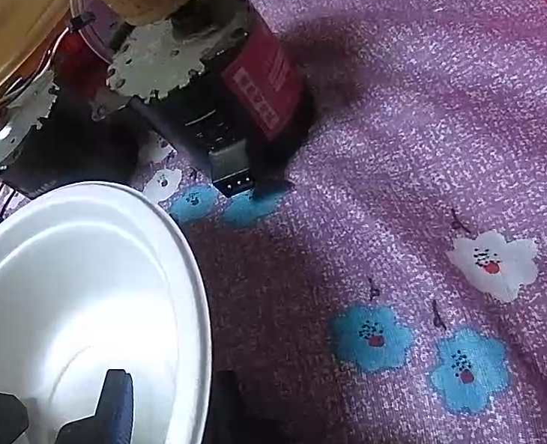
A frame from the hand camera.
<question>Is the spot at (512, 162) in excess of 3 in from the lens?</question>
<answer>Yes.</answer>
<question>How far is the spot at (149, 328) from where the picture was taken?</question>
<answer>About 5.5 in.</answer>
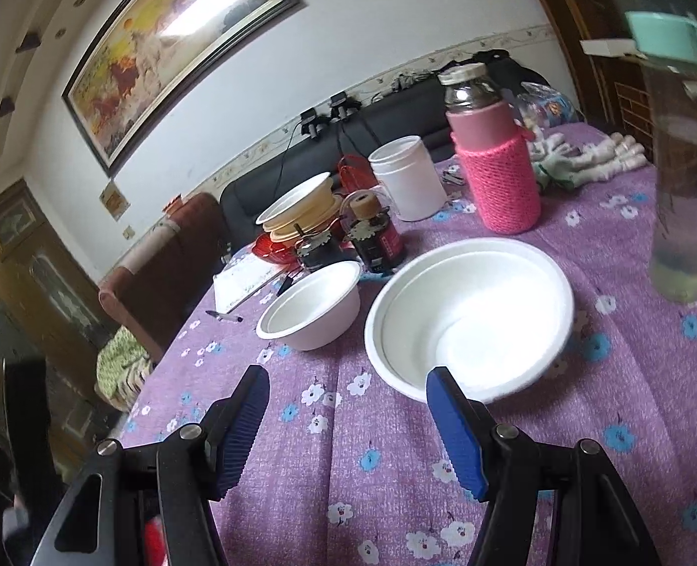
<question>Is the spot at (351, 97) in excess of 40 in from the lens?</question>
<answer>Yes.</answer>
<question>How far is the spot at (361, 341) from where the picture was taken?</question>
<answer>About 11.9 in.</answer>
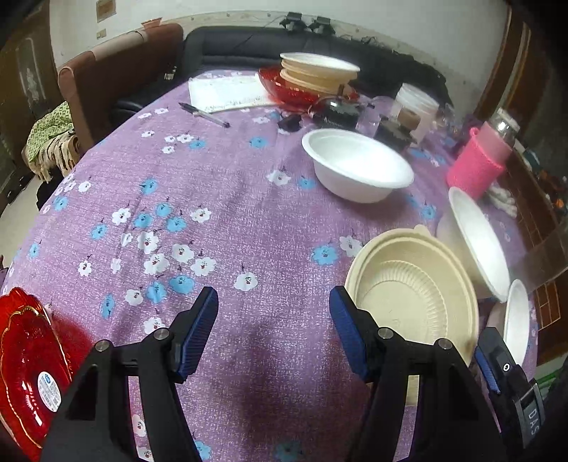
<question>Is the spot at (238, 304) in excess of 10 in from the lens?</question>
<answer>No.</answer>
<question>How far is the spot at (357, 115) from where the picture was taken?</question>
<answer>About 10.6 in.</answer>
